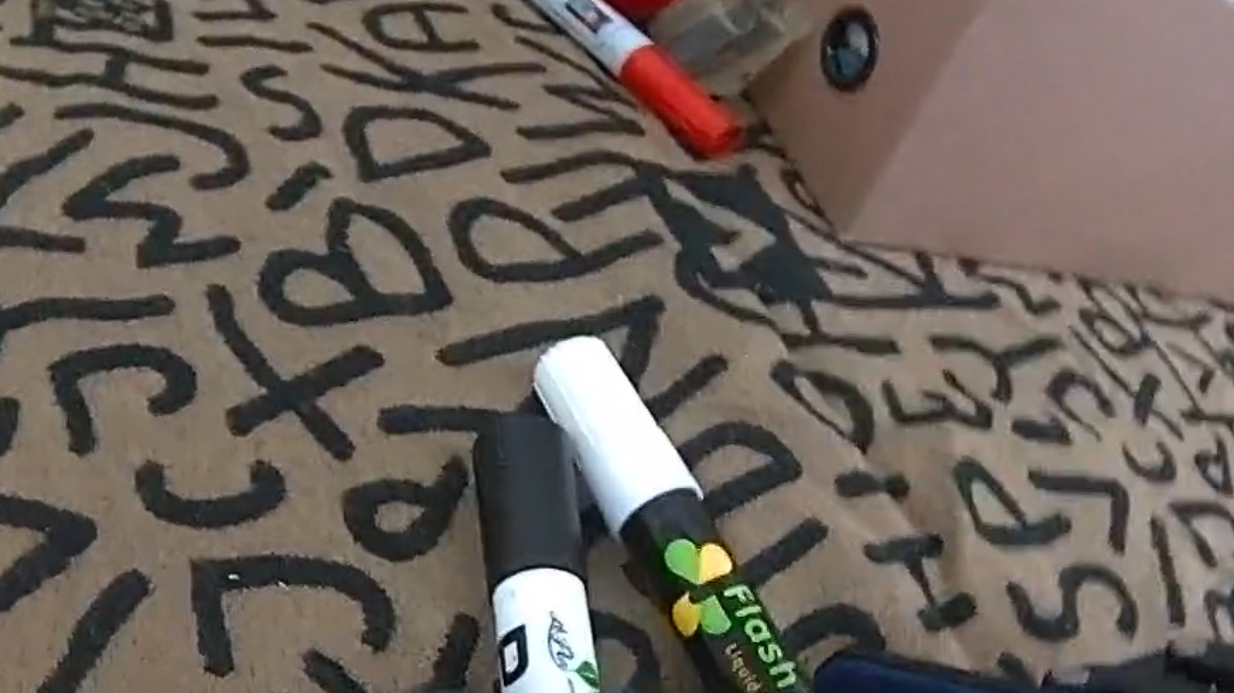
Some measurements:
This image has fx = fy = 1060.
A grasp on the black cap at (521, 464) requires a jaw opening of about 1.7 centimetres.
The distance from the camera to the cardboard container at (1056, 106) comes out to 26.3 centimetres.
